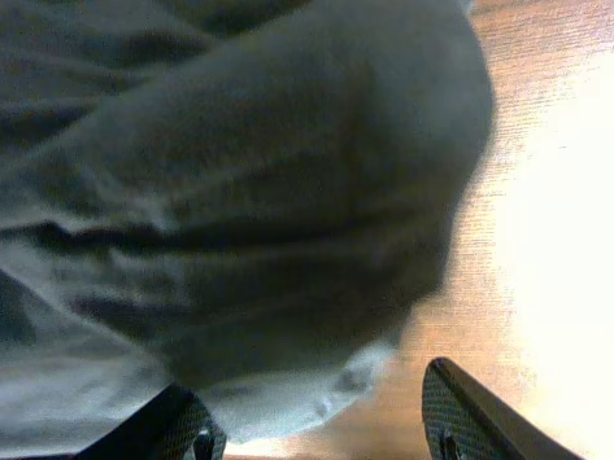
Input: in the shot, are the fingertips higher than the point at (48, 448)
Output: Yes
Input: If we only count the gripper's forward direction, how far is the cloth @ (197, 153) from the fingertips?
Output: 80 mm
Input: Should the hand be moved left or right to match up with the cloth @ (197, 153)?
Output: Left
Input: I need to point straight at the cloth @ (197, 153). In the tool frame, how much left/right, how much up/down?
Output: Left 48 mm, up 31 mm
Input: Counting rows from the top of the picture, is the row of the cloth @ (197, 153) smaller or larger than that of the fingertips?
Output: Smaller
